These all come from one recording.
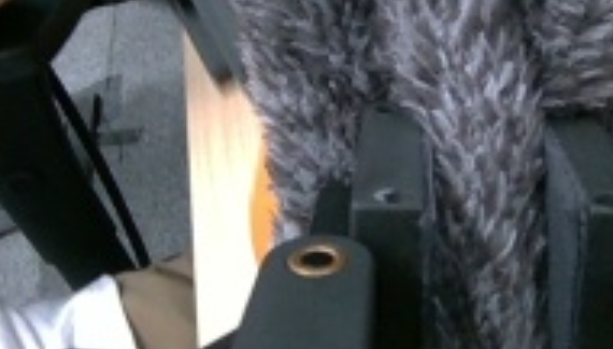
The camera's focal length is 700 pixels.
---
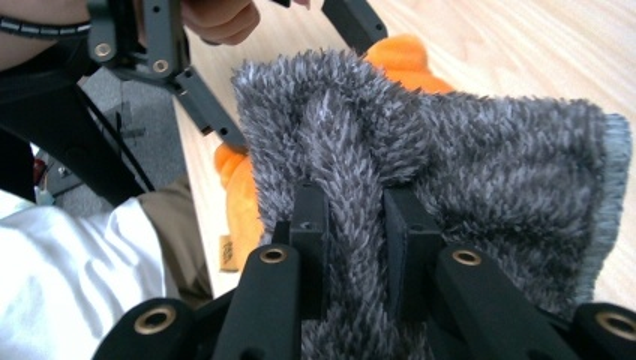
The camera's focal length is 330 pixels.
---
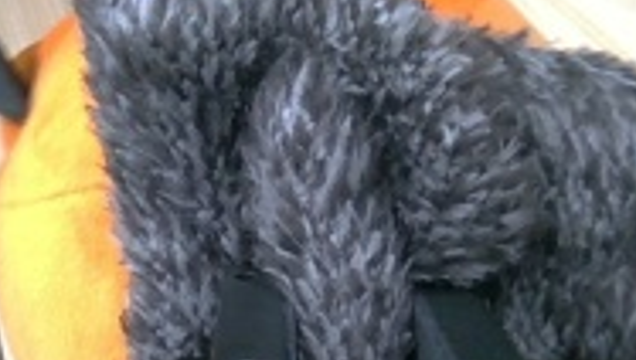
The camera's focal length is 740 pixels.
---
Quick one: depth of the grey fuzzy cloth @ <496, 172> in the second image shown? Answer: 86 mm.
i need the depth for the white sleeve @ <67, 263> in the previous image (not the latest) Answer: 285 mm.
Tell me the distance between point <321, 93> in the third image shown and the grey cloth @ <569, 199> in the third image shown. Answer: 33 mm.
